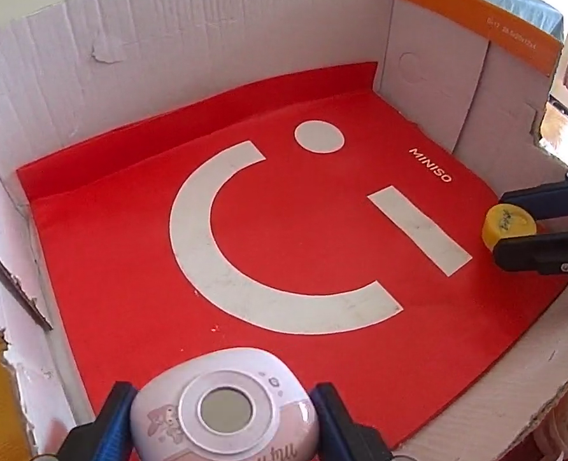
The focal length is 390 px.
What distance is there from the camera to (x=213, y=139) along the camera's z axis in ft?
0.775

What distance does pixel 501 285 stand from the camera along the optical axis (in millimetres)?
182

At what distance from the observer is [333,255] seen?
7.38 inches

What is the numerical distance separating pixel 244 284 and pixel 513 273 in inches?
5.71

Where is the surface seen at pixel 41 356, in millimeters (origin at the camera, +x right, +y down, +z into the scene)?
(-91, 46, 121)

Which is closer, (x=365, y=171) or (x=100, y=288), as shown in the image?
(x=100, y=288)

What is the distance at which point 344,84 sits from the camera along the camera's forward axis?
0.899ft

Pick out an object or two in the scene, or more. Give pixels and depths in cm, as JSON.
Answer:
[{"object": "cardboard box", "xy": [159, 35], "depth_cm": 18.3}]

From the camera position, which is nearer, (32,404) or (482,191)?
(32,404)

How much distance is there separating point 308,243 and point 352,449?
120 millimetres

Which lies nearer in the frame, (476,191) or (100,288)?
(100,288)

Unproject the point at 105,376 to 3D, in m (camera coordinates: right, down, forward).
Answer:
(-0.070, 0.057, 0.135)

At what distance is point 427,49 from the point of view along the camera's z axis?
0.240 metres

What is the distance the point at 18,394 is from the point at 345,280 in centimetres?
14.1

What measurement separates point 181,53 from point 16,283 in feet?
0.486

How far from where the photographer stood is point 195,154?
227mm

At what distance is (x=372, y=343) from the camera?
156 millimetres

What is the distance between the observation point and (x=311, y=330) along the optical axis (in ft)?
0.517
